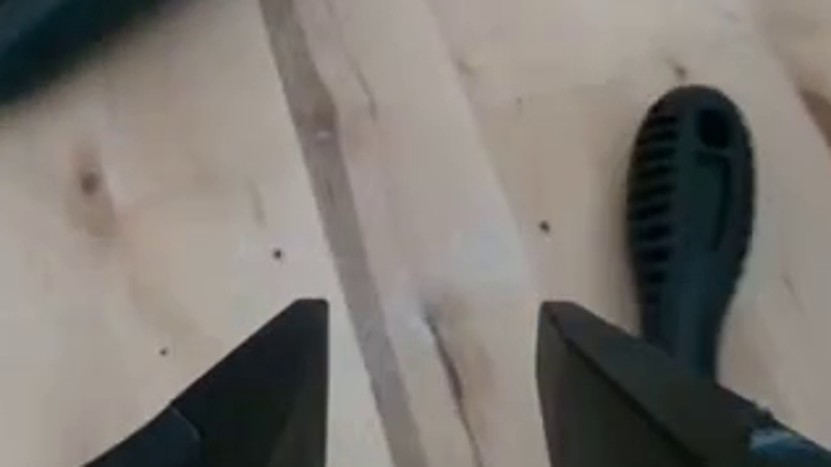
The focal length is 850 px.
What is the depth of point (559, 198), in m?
0.205
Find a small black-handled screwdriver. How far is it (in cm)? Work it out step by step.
Position in the image: (688, 219)
Opposite edges: (624, 227), (750, 234)
Apparent size = √((750 − 624)² + (234 − 227)²) = 126 px
Real size ≈ 2.6 cm
Depth = focal length × real size / apparent size = 850 × 2.6 / 126 = 17.5 cm
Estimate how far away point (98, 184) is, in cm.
19.9
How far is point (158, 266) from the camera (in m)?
0.191
